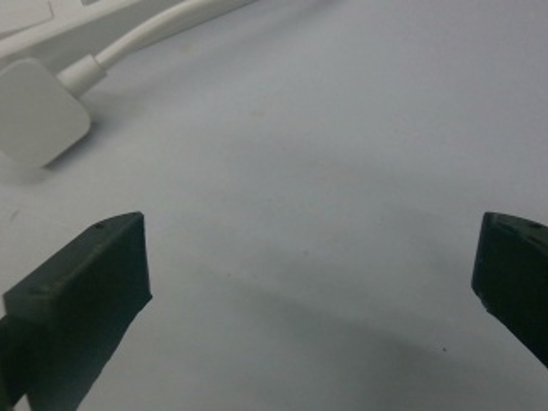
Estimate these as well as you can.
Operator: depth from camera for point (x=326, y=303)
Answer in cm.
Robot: 13.3
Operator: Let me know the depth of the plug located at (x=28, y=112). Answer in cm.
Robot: 14.9
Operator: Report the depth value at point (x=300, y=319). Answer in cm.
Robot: 13.2
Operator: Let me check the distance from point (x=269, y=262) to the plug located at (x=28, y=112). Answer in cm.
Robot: 11.5
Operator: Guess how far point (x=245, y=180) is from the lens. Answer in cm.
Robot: 15.5
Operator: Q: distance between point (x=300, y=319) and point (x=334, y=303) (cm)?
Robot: 1.3
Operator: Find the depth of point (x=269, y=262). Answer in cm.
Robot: 14.1
